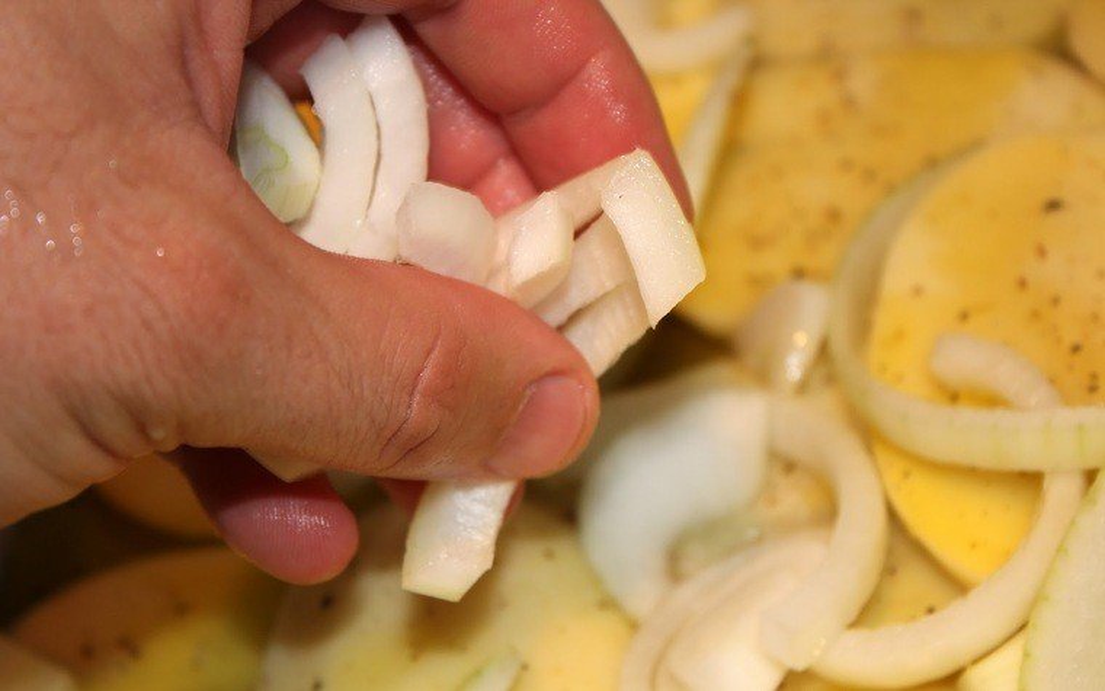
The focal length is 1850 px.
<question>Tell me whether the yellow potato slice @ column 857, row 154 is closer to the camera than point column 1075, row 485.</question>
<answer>No.</answer>
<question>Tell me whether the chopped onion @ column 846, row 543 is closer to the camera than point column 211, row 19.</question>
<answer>No.</answer>
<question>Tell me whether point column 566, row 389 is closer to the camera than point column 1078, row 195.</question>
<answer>Yes.</answer>
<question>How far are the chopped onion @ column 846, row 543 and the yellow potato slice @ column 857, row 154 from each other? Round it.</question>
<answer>8 centimeters.</answer>
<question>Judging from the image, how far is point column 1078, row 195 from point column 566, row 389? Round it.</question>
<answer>9 centimeters.</answer>
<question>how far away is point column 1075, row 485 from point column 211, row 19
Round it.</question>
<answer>13 centimeters.</answer>
